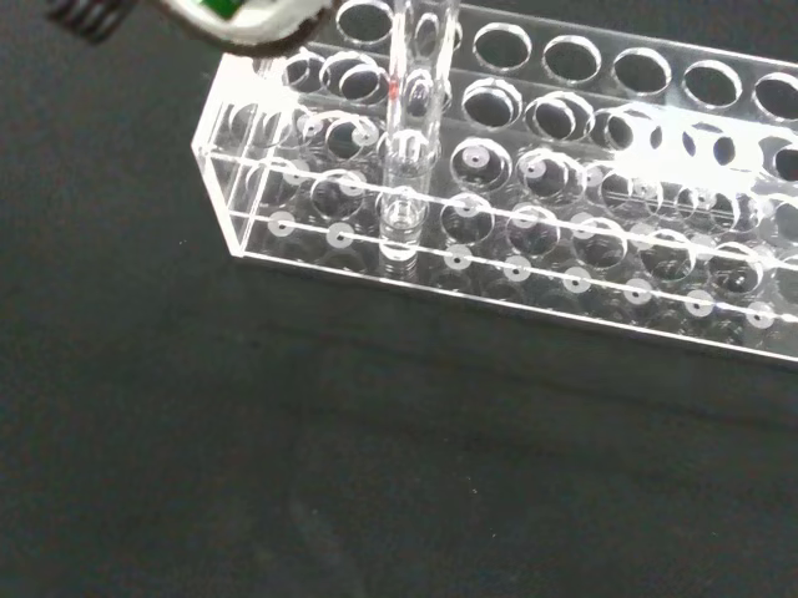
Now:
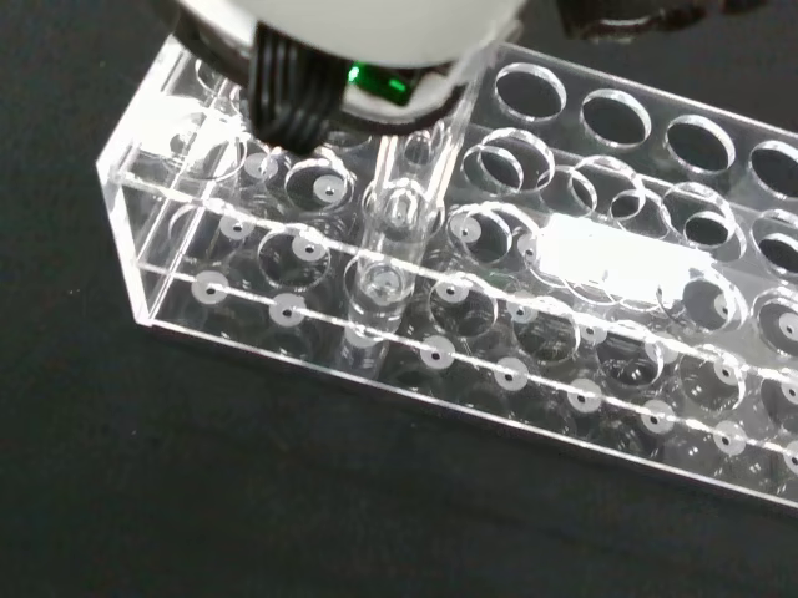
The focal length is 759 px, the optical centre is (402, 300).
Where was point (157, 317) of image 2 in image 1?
[246, 249]
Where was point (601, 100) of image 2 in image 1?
[561, 45]
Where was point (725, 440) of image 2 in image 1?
[696, 303]
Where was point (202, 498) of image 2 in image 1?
[294, 377]
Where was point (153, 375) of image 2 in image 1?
[249, 294]
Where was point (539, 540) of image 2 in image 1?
[545, 389]
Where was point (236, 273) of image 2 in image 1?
[298, 211]
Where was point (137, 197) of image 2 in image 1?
[221, 164]
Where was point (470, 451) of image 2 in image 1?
[489, 329]
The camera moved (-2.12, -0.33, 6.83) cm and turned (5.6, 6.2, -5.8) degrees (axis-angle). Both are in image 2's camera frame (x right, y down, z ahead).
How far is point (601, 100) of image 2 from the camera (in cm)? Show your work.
Same point in image 1: (561, 45)
Lens distortion: small
With the camera's turn undone = (561, 45) rotated by (-5.6, -6.2, 5.8) degrees = (494, 141)
Parallax in x = 494 - 601 = -107 px
Pixels from centre = 494 - 402 = 92 px
Depth = (focal length * move right - pixels from centre * move ahead) / parallax = (759 * (-2.12) - 92 * 6.83) / (-107) = (-1609.08 - 628.36) / (-107) = -2237.44 / (-107) = 20.9 cm
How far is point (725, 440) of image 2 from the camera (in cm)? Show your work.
Same point in image 1: (696, 303)
Lens distortion: small
With the camera's turn undone = (696, 303) rotated by (-5.6, -6.2, 5.8) degrees = (601, 401)
Parallax in x = 601 - 725 = -124 px
Pixels from centre = 601 - 402 = 199 px
Depth = (focal length * move right - pixels from centre * move ahead) / parallax = (759 * (-2.12) - 199 * 6.83) / (-124) = (-1609.08 - 1359.17) / (-124) = -2968.25 / (-124) = 23.9 cm
